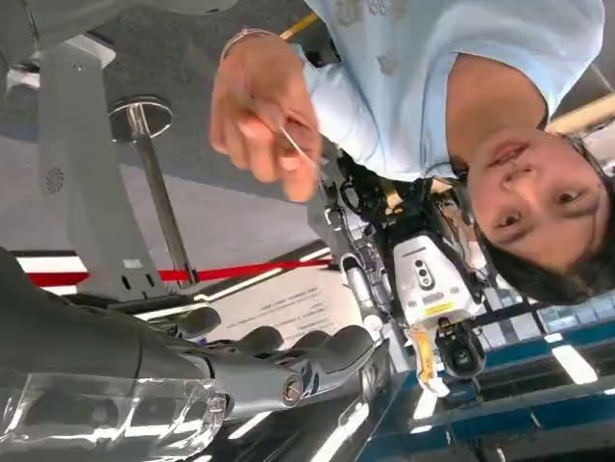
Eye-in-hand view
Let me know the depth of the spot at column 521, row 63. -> I'd say 0.62 metres.
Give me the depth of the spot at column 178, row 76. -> The spot at column 178, row 76 sits about 1.85 metres away.
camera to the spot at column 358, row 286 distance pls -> I'd estimate 1.92 metres.
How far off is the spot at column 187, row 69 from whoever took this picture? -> Approximately 1.83 metres.
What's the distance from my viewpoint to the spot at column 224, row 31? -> Roughly 1.71 metres from the viewpoint.
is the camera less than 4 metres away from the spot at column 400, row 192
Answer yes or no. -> Yes.
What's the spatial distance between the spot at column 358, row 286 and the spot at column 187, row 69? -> Around 1.25 metres.
